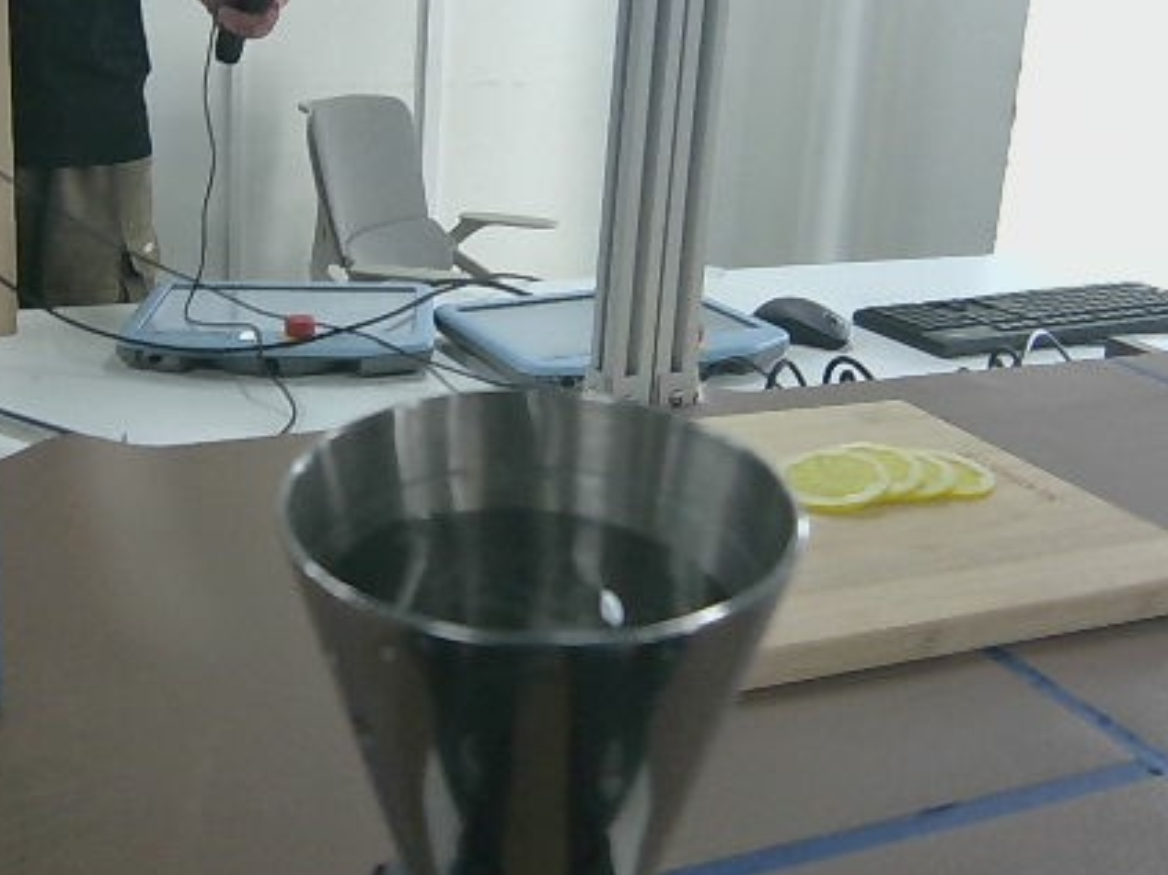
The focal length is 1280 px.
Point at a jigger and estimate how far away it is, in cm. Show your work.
Location: (542, 699)
Opposite edges: (321, 647), (755, 647)
Size in pixels = 755 − 321 = 434 px
Actual size ≈ 6.3 cm
Depth = focal length × actual size ÷ size in pixels = 1280 × 6.3 ÷ 434 = 18.6 cm
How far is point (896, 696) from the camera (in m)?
0.500
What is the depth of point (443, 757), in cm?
17.9
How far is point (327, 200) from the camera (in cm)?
220.5
